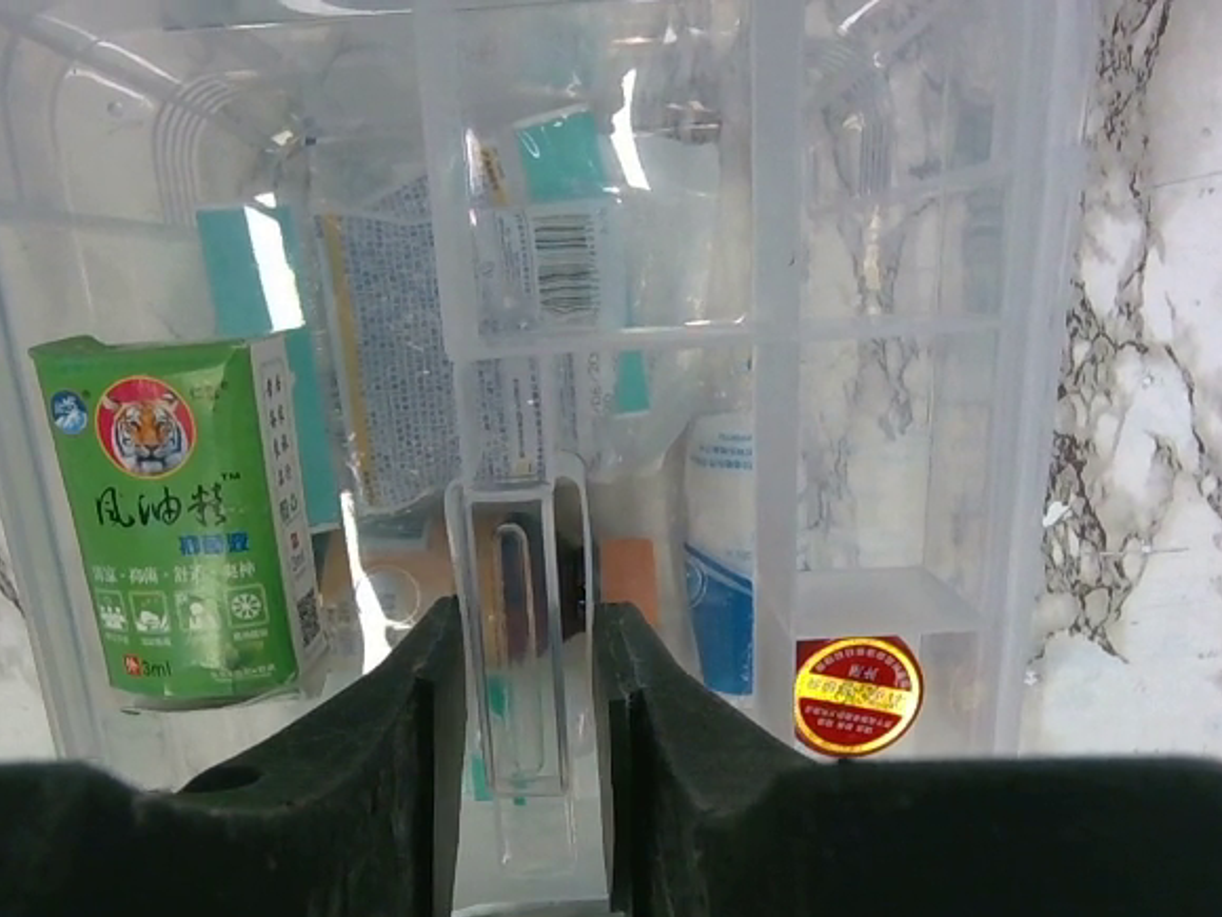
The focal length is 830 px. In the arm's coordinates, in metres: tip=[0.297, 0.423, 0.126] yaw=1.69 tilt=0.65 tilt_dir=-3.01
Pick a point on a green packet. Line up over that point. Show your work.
Green packet: at (173, 433)
Spot straight below the gripper: (549, 489)
Offset right in the picture ≈ -0.052 m
Offset up in the picture ≈ 0.035 m
Picture right, in the arm's axes = (cos(yaw), sin(yaw)) = (cos(1.69), sin(1.69)) = (-0.119, 0.993)
Picture up, in the arm's axes = (-sin(yaw), cos(yaw)) = (-0.993, -0.119)
Move = offset right × picture right + offset up × picture up = -0.052 × (-0.119, 0.993) + 0.035 × (-0.993, -0.119) = (-0.029, -0.056) m
Goal = tip + move = (0.297, 0.423) + (-0.029, -0.056) = (0.268, 0.367) m
Distance to move = √((-0.029)² + (-0.056)²) = 0.063 m
Lined up already (within 0.02 m)? 0.063 ≥ 0.02, so no
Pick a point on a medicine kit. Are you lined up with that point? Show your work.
Medicine kit: at (369, 310)
Spot straight below the gripper: (549, 489)
Offset right in the picture ≈ -0.041 m
Offset up in the picture ≈ 0.053 m
Picture right, in the arm's axes = (cos(yaw), sin(yaw)) = (cos(1.69), sin(1.69)) = (-0.119, 0.993)
Picture up, in the arm's axes = (-sin(yaw), cos(yaw)) = (-0.993, -0.119)
Move = offset right × picture right + offset up × picture up = -0.041 × (-0.119, 0.993) + 0.053 × (-0.993, -0.119) = (-0.048, -0.047) m
Goal = tip + move = (0.297, 0.423) + (-0.048, -0.047) = (0.249, 0.376) m
Distance to move = √((-0.048)² + (-0.047)²) = 0.067 m
Lined up (within 0.02 m)? 0.067 ≥ 0.02, so no
